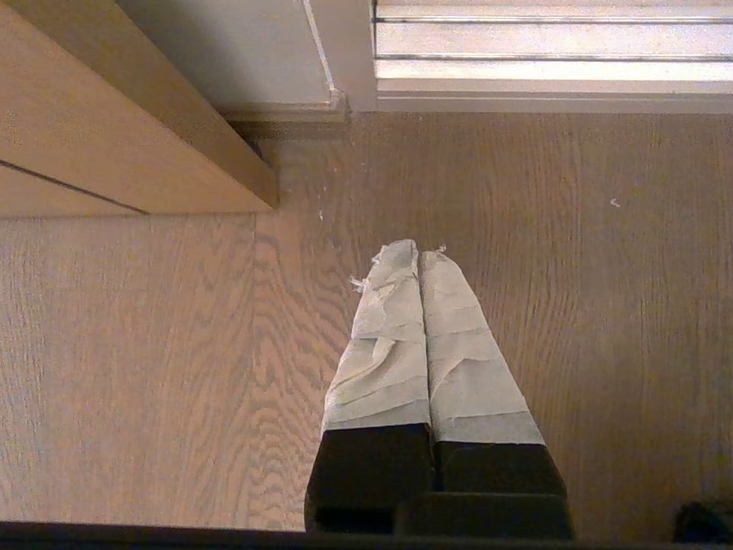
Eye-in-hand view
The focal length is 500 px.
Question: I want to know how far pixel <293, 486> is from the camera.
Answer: Around 24.0 inches

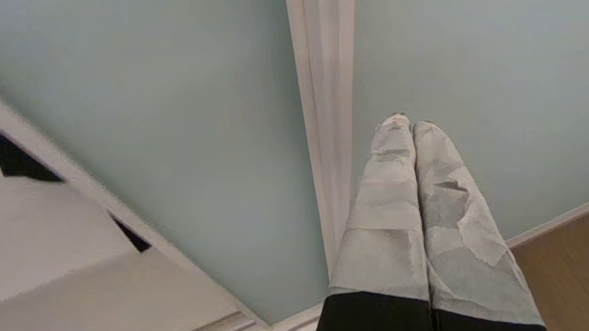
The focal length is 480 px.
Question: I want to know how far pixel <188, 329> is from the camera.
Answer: Around 38.9 inches

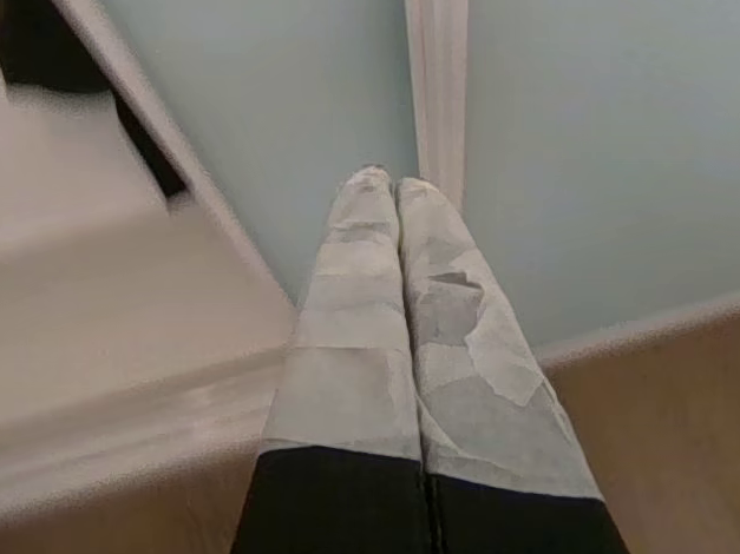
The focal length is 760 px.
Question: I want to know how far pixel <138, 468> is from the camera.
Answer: Around 39.7 inches

